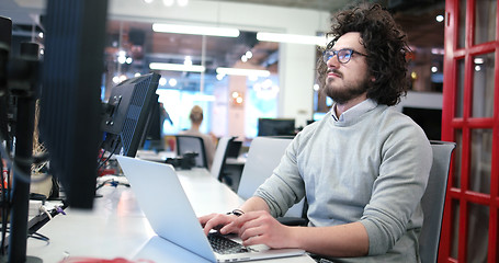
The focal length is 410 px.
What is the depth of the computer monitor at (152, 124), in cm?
249.8
